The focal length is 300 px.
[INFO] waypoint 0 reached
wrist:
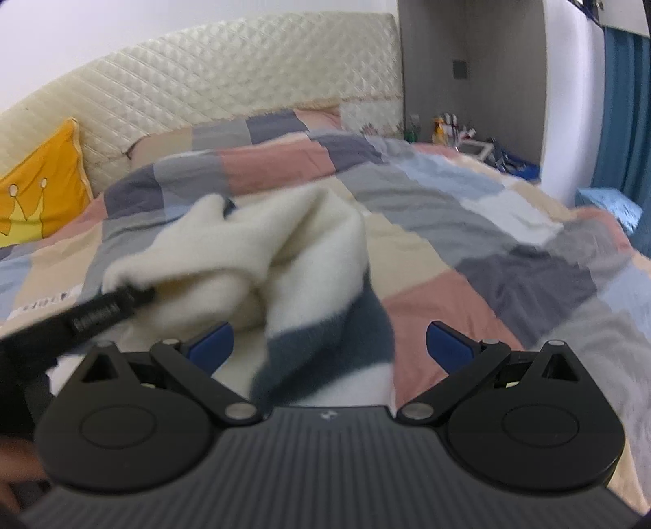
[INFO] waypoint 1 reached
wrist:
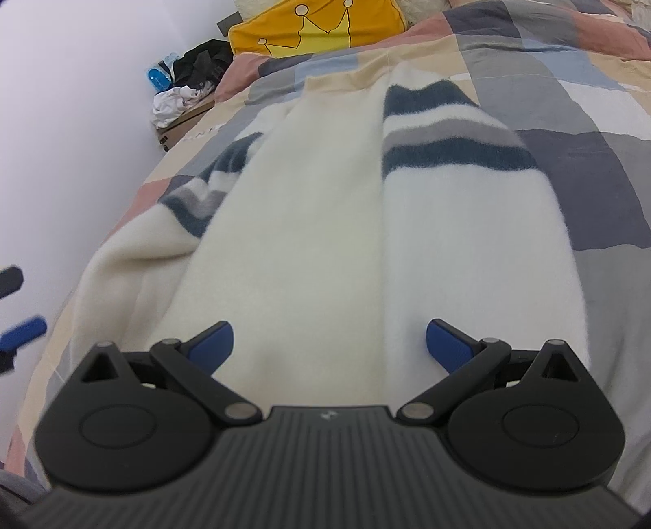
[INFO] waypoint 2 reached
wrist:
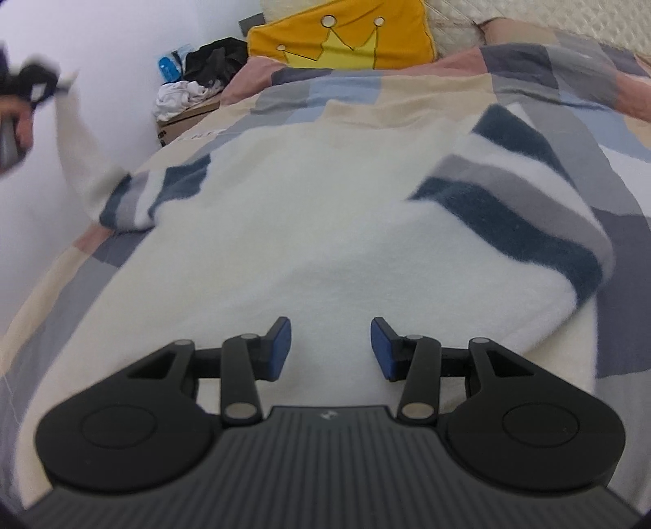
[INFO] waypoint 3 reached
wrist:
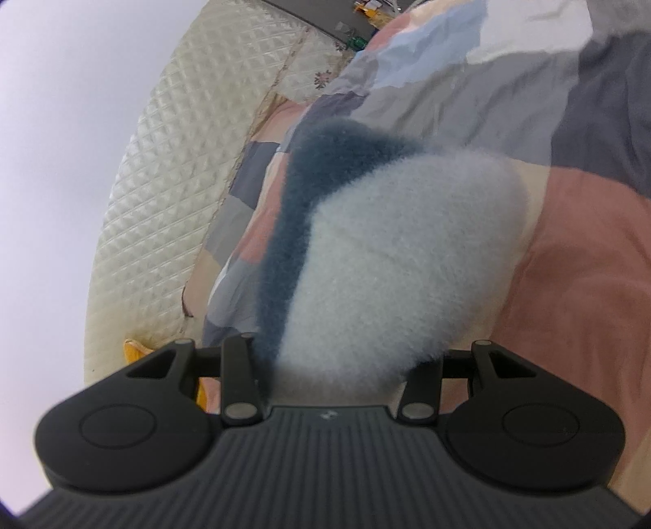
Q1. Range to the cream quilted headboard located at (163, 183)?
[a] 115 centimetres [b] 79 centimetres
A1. b

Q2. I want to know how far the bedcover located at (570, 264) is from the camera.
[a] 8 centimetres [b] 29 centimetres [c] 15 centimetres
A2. c

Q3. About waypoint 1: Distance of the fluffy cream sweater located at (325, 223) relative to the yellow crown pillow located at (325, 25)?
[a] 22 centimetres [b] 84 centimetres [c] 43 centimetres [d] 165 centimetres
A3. b

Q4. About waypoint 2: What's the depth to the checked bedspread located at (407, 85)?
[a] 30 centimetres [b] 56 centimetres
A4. b

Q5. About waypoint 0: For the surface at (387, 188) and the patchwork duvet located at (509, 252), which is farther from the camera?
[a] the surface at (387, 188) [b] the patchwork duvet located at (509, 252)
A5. a

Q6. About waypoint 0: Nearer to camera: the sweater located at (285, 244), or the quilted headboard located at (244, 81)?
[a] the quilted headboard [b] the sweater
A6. b

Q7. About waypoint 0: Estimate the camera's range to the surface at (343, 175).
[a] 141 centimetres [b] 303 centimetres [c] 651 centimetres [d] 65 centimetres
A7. d

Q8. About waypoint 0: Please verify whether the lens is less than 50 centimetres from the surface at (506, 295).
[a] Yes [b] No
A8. a

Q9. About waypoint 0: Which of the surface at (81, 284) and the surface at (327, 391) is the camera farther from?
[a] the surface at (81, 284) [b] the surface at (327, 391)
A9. a

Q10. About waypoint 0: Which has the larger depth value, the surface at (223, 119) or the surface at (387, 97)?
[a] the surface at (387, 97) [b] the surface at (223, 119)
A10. a

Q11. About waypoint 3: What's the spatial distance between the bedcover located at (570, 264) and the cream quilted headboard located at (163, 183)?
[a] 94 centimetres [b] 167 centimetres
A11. a

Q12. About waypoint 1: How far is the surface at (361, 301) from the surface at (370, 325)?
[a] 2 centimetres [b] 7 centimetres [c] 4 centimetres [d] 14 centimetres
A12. a

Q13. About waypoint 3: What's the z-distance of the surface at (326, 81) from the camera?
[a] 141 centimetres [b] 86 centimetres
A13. b

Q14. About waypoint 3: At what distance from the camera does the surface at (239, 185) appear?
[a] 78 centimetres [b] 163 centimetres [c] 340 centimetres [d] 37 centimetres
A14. a

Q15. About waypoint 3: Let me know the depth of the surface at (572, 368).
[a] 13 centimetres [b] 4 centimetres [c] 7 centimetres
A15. a

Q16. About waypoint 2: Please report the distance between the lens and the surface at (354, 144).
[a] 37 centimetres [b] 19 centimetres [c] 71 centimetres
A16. a

